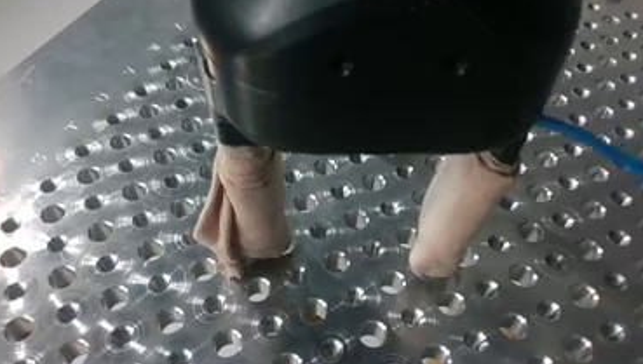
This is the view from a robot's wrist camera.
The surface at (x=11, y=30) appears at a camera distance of 263 mm.
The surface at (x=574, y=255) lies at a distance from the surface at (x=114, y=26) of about 232 mm.
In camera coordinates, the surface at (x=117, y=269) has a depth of 176 mm.
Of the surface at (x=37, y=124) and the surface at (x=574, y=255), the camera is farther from the surface at (x=37, y=124).
